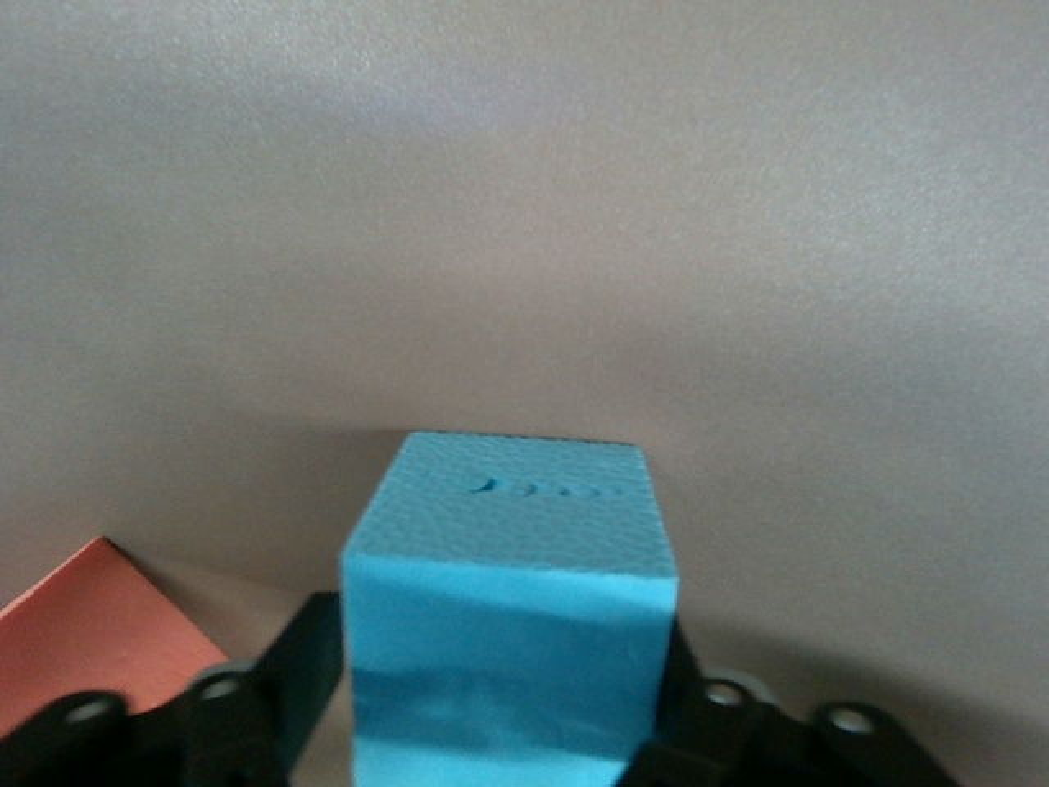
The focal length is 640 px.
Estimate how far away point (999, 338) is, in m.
0.151
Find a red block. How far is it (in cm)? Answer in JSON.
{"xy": [92, 632], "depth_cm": 16.0}
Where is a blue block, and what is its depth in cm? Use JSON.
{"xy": [513, 576], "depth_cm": 10.9}
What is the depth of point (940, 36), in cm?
13.2
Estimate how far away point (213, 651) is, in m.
0.187
